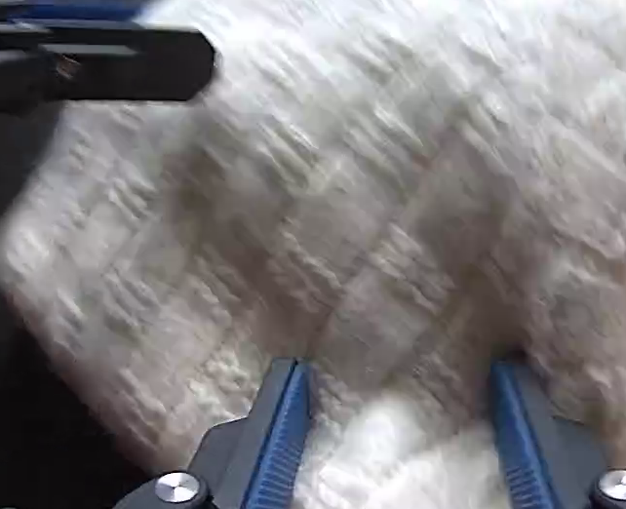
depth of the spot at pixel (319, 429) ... 12.3 cm
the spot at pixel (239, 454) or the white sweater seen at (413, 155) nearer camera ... The spot at pixel (239, 454)
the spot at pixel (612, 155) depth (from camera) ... 10.7 cm
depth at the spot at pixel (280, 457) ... 9.9 cm
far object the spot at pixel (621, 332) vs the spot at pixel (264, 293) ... The spot at pixel (264, 293)
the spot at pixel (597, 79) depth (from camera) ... 11.2 cm
